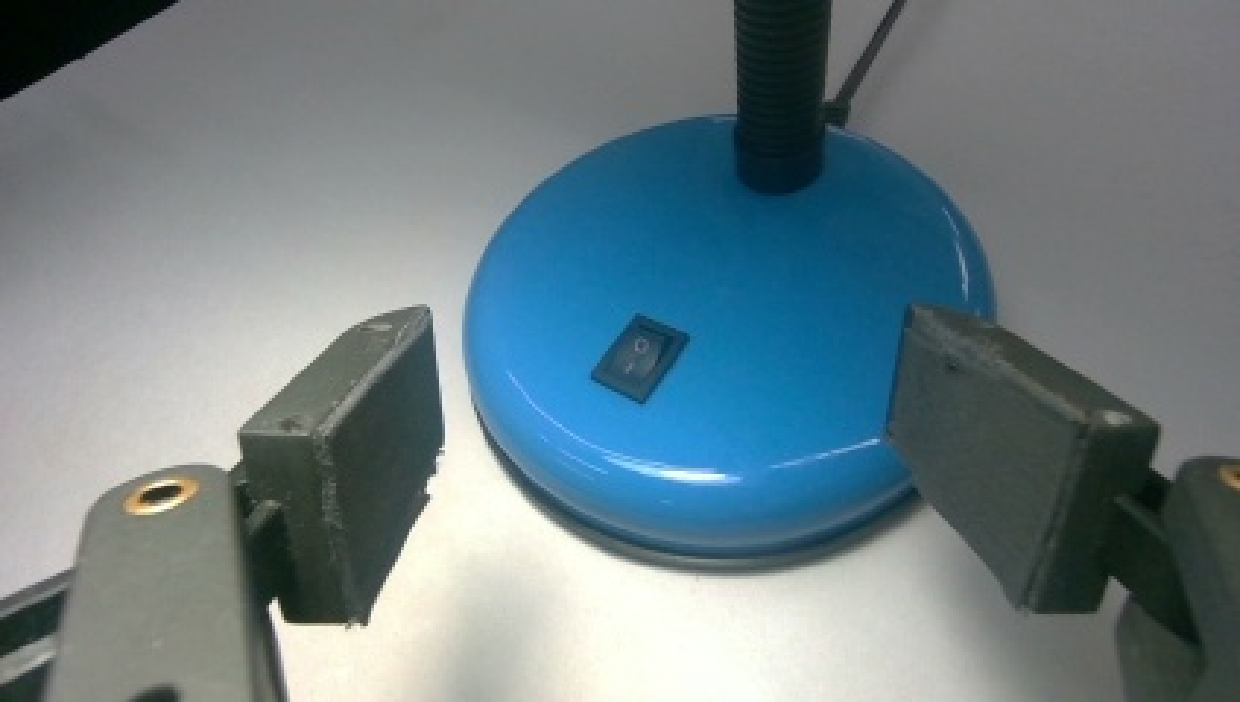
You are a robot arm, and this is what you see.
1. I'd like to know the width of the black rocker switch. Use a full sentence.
The real-world width of the black rocker switch is close to 0.014 m.
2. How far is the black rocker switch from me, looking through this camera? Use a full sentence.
The distance from the camera to the black rocker switch is 0.150 m.
